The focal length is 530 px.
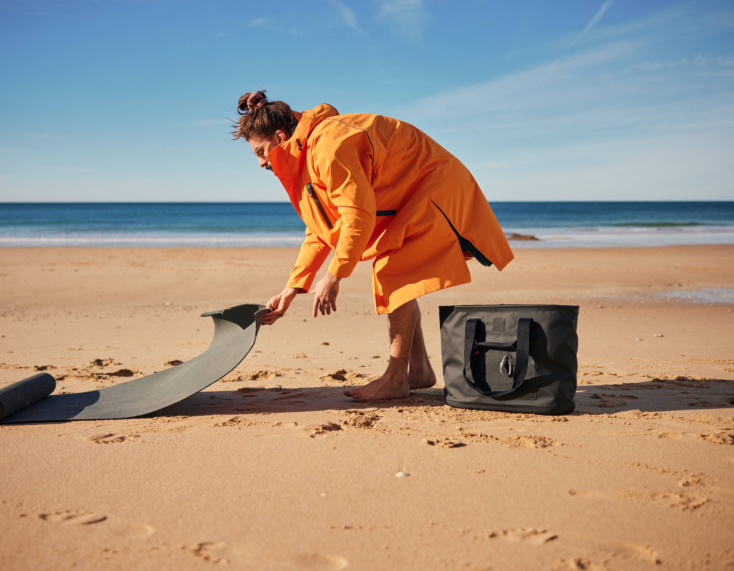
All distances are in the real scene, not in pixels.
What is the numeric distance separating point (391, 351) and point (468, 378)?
0.45m

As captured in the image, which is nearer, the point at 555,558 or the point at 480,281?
the point at 555,558

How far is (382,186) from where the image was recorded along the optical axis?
258cm

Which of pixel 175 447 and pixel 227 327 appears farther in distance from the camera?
pixel 227 327

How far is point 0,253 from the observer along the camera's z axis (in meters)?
12.6

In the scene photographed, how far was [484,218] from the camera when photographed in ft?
8.57

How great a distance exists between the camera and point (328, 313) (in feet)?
7.61

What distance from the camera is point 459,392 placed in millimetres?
2539

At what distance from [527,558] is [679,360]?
2.98 metres

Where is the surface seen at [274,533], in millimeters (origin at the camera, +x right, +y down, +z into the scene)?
(-249, 669, 1415)

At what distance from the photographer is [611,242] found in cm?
1736

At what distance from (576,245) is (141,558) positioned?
16530 millimetres

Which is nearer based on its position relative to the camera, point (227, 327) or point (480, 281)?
point (227, 327)

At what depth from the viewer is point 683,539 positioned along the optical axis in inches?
53.6

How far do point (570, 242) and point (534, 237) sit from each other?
8.14ft

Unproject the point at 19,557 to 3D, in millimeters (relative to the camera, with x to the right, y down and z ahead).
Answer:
(-858, 671, 1298)

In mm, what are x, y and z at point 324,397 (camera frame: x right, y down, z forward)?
(-231, 605, 2830)

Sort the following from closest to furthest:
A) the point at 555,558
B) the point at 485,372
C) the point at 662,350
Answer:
the point at 555,558, the point at 485,372, the point at 662,350

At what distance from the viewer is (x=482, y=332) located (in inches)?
97.2

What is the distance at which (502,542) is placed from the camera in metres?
1.36

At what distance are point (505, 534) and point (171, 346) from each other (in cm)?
354

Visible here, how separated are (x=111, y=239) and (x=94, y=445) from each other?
65.9 feet

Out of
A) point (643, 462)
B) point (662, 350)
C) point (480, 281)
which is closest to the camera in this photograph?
point (643, 462)
